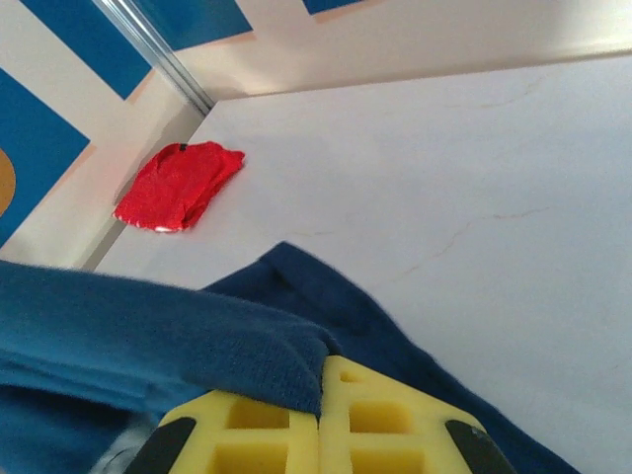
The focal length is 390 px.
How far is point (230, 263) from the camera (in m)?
0.55
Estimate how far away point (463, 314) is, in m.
0.35
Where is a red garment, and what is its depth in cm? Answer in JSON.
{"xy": [170, 195], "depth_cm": 67.4}
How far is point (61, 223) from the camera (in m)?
0.72
